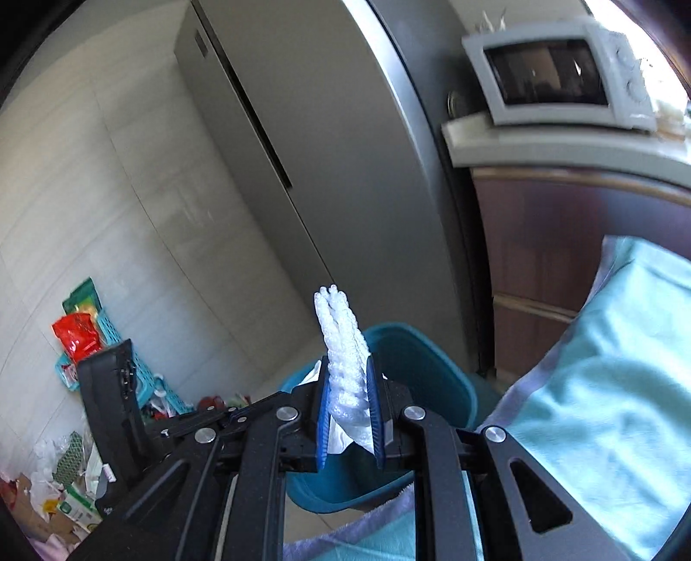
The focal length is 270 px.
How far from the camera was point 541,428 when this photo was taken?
0.11 meters

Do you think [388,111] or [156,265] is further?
[156,265]

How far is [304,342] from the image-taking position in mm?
1424

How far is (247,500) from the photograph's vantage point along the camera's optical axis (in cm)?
4.2

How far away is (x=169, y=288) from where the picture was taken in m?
0.96

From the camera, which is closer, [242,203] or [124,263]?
[124,263]

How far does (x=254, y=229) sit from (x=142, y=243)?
0.53 metres

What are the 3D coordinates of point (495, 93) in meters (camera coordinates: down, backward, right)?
(-0.488, -0.412, 0.351)

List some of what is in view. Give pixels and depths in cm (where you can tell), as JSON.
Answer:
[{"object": "foam sleeve", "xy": [341, 340]}, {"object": "bin", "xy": [423, 367], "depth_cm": 29.9}]

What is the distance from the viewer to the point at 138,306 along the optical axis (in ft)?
2.88

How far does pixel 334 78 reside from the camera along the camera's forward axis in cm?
38.7

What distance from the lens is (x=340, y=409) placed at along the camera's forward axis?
0.12m

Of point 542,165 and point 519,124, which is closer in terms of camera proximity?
point 542,165

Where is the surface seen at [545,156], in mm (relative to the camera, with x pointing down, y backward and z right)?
(-242, -307, 336)

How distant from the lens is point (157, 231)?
88.2cm

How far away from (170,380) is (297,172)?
106.1cm

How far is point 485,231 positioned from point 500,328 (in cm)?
28.7

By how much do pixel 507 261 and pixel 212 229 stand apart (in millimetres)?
1103
